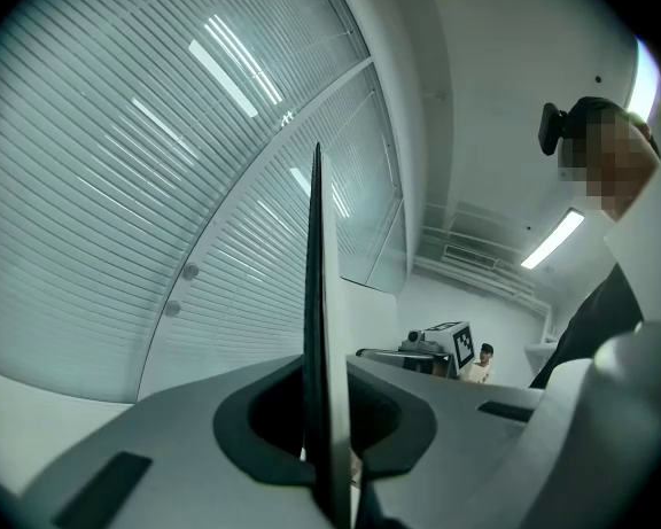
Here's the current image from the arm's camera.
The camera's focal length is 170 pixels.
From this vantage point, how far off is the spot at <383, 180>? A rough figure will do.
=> Roughly 122 cm
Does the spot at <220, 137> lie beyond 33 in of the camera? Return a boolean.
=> False
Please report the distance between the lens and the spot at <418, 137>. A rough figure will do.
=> Roughly 159 cm
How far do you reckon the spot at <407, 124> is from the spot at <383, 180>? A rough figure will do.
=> Roughly 66 cm
